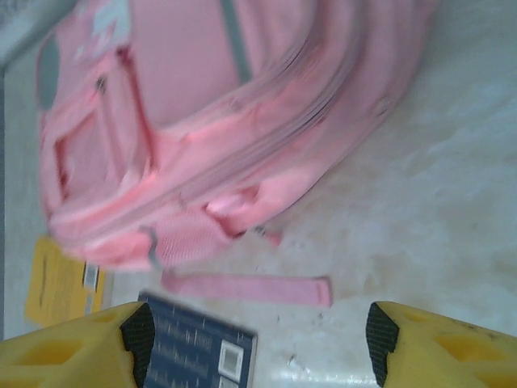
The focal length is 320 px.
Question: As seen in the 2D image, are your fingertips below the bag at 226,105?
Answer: yes

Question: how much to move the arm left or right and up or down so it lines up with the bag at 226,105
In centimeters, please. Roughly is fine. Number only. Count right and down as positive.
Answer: (-2, -3)

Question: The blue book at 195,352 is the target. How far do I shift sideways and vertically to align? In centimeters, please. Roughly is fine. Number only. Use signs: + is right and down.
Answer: (-7, 25)

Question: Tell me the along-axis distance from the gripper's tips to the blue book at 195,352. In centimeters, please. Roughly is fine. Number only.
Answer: 18

